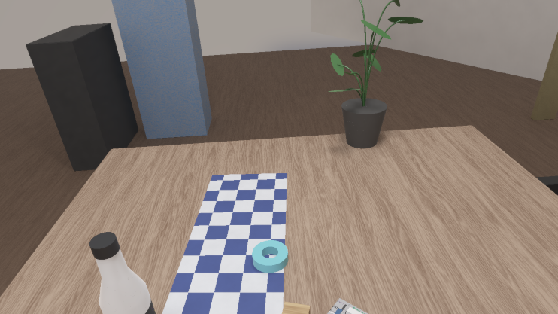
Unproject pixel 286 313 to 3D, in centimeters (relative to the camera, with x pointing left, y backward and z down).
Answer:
(-1.1, -55.4, 23.7)

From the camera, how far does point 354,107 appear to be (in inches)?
42.09

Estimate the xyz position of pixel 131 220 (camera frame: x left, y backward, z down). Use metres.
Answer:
(0.340, -0.842, 0.145)

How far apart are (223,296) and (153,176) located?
487 millimetres

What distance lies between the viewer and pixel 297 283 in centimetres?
65.6

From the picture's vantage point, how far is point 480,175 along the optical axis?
937 mm

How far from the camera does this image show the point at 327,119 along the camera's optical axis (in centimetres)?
288.9

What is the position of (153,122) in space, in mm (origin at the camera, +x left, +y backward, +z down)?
(911, -2671, -250)

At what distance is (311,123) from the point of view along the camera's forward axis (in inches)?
111.86

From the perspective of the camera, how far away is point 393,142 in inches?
43.91

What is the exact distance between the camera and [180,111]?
2641 mm

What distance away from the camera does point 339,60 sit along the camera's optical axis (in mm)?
1073

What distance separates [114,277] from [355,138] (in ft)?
2.590

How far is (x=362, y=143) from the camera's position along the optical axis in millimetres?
1081

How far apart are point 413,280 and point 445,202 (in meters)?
0.264

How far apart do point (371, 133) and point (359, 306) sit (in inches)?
22.26
